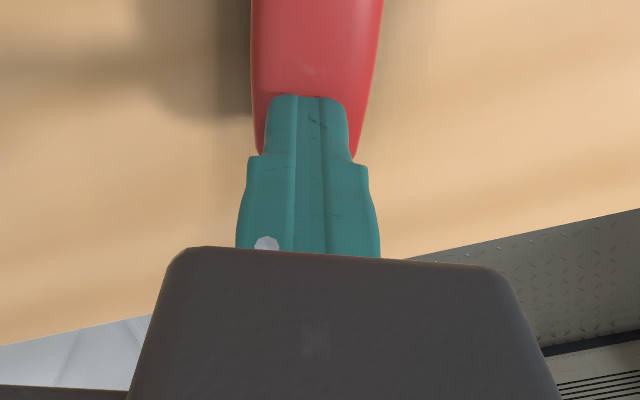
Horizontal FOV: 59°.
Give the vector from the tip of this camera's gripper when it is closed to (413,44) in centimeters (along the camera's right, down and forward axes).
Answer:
(3.8, -3.4, 4.0)

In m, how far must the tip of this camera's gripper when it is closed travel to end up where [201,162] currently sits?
0.079

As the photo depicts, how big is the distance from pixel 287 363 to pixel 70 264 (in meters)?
0.249

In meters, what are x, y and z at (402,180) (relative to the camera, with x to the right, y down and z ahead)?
(0.035, -0.008, 0.239)

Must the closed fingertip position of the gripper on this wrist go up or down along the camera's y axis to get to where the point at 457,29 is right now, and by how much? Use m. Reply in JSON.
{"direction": "up", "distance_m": 0.038}

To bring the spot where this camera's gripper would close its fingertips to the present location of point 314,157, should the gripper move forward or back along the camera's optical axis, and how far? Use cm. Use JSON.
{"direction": "back", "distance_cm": 3.4}

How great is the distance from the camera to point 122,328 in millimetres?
939

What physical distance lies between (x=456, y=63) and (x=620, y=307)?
105.2 cm

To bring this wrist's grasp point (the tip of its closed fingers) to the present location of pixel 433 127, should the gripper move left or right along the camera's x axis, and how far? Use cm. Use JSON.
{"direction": "right", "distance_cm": 4.9}

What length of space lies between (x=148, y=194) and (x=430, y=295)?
8.26 inches

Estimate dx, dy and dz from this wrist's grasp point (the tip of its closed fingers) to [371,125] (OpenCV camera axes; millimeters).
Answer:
(25, -7, 57)

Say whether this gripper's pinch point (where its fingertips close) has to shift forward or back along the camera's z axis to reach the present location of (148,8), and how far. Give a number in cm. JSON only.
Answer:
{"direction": "forward", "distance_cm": 3.1}

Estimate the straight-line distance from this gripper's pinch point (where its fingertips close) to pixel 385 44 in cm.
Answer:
5.9

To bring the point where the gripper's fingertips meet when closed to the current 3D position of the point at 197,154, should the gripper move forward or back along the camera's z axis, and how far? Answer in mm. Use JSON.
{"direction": "forward", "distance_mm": 63}

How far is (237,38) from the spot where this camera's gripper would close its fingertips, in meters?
0.057

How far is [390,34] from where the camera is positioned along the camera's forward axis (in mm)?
204

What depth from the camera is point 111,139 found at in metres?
0.226

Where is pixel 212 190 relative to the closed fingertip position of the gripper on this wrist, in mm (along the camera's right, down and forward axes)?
(-41, 19, 73)

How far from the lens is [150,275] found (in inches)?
10.46

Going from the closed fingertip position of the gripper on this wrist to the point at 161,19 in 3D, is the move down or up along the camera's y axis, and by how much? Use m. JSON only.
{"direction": "up", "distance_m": 0.041}
